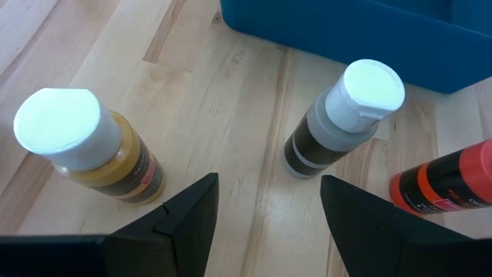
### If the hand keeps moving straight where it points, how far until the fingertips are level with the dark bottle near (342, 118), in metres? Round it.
0.01 m

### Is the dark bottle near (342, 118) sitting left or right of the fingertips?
right

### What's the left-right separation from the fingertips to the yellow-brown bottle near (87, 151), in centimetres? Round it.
7 cm to the left

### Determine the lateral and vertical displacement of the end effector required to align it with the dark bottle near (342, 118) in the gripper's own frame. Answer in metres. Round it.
0.03 m to the right; 0.03 m up

